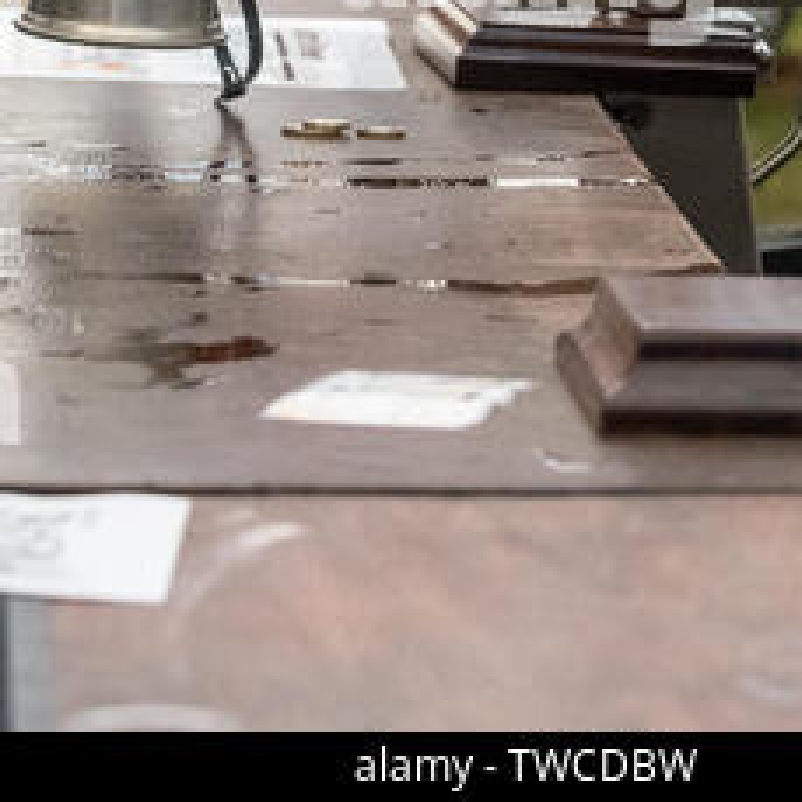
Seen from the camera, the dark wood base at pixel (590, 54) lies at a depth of 243 cm.
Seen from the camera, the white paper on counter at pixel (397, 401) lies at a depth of 176 cm.
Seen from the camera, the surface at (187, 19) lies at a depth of 227 cm.
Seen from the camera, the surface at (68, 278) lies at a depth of 193 cm.
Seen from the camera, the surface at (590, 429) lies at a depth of 173 cm.
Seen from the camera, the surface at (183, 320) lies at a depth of 187 cm.
